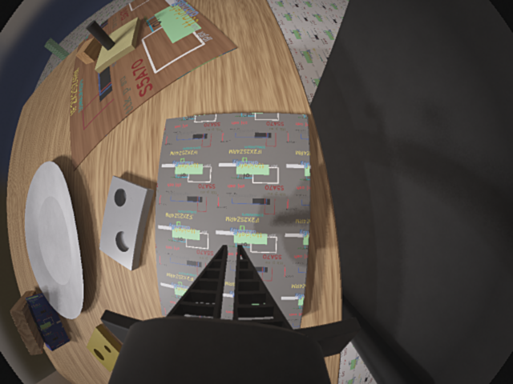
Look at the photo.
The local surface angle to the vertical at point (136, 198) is 90°.
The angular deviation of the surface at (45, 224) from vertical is 90°.
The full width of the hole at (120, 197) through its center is 0.7 in.
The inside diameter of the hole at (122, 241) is 0.8 in.
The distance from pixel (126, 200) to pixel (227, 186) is 4.2 in.
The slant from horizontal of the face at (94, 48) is 90°.
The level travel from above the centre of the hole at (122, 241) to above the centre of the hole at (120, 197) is 1.7 in.
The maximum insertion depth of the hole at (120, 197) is 0.4 in.
